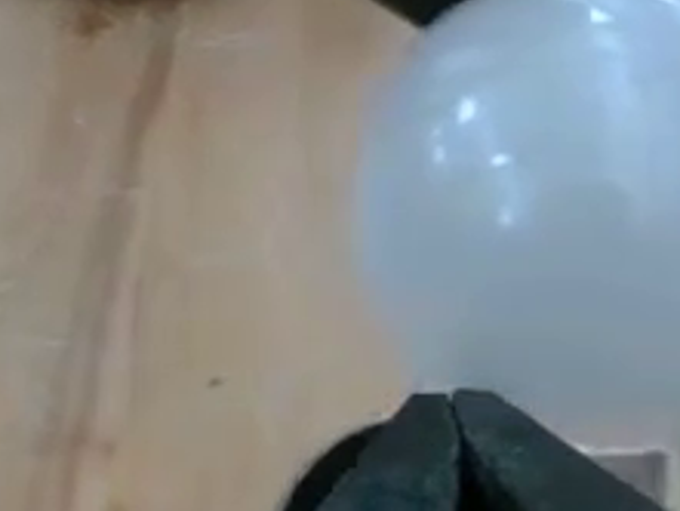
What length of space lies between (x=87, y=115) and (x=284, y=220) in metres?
0.077

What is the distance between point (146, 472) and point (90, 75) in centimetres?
15.1

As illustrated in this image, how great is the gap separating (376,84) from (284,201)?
0.063 meters

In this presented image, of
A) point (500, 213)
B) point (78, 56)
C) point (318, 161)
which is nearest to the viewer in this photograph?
point (500, 213)

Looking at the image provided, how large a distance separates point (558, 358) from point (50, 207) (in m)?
0.199

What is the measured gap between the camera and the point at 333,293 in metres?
0.272

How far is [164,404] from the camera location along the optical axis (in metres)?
0.246

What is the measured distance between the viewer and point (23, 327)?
0.854ft

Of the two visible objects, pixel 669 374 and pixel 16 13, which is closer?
pixel 669 374

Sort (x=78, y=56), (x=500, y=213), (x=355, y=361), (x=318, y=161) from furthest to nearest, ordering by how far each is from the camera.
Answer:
(x=78, y=56)
(x=318, y=161)
(x=355, y=361)
(x=500, y=213)

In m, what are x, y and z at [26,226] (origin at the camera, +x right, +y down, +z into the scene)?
(-0.089, -0.008, 0.284)

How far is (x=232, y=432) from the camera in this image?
9.50 inches

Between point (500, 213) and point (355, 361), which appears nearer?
point (500, 213)

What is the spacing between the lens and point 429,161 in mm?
130

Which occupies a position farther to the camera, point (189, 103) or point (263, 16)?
point (263, 16)

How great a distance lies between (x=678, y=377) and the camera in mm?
125

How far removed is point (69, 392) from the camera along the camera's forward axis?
0.247 meters

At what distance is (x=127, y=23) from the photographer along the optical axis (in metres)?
0.351

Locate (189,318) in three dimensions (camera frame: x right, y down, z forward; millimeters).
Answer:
(-40, 17, 264)

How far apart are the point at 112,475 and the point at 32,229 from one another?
0.278ft

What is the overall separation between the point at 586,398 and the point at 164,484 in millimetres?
130

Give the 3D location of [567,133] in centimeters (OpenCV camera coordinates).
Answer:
(2.8, -1.5, 12.4)

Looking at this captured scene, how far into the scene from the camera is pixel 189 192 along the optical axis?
0.972 feet
